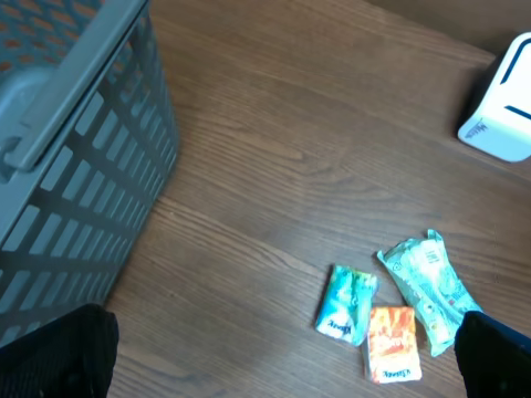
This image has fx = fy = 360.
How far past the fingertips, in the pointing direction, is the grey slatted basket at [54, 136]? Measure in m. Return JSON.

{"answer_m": 0.087}

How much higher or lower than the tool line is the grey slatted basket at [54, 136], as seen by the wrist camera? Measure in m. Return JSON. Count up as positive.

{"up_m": 0.027}

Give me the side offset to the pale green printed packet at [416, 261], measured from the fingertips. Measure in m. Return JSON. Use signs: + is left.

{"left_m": -0.150}

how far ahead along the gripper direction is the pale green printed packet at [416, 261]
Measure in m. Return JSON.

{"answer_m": 0.264}

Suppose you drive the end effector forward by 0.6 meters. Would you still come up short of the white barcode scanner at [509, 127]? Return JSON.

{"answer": false}

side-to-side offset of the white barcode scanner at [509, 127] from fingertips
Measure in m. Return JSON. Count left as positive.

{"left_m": -0.261}

